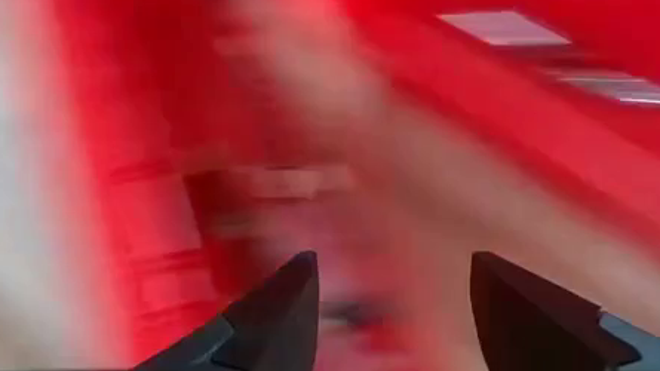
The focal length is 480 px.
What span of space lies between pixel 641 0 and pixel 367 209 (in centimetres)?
17.3

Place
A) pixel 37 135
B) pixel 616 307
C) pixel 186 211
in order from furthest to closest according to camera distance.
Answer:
pixel 37 135, pixel 186 211, pixel 616 307

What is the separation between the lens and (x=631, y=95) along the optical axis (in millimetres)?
232

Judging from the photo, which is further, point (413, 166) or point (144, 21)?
point (144, 21)

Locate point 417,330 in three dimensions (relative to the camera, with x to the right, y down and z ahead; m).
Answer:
(0.043, 0.071, 0.234)

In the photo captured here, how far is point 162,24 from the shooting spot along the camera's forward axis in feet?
0.98

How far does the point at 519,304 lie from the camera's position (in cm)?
7.8

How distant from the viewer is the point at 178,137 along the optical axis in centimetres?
28.6

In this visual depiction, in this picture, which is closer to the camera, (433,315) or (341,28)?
(433,315)

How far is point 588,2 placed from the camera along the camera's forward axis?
24.0 centimetres

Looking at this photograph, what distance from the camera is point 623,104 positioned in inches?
9.13

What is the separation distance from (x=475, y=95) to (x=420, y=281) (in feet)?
0.33

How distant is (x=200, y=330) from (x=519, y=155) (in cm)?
21.0

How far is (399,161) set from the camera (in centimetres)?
25.4

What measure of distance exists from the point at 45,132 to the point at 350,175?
0.20m

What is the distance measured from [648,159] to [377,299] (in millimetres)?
150

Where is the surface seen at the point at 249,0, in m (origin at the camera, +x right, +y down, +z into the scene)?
(-0.048, -0.113, 0.296)

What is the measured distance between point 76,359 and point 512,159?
0.27 metres

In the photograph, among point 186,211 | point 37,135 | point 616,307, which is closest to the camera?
point 616,307

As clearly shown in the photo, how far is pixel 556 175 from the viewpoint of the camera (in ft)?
0.77

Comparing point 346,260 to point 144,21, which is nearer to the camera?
point 346,260

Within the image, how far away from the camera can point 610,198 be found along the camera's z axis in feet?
0.74

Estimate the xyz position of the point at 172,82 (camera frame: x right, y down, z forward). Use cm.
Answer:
(-9.4, -6.2, 29.5)
